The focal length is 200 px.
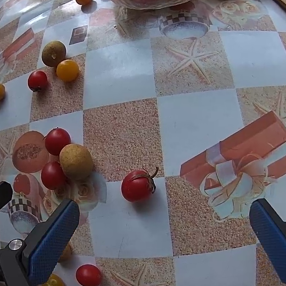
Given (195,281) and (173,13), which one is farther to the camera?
(173,13)

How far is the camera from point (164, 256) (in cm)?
14.0

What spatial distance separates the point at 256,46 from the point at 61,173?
0.680 feet

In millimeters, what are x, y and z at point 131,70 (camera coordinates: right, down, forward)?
(-11, -65, 173)

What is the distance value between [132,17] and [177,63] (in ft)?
0.26

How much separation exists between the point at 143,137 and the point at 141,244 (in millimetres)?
85

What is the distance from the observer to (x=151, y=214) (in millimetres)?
148

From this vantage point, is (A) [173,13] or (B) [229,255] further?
(A) [173,13]

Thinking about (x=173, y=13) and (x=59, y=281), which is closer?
(x=59, y=281)

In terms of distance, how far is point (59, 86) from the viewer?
0.613 feet

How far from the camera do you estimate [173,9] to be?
17.9 cm

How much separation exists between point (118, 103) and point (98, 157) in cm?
4.9

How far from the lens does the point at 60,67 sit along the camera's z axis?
0.17 metres

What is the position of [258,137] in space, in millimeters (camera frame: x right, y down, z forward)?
(90, -4, 141)

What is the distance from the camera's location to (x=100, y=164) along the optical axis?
0.16m

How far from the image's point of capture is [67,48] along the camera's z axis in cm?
19.5

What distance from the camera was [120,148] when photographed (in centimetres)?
16.2
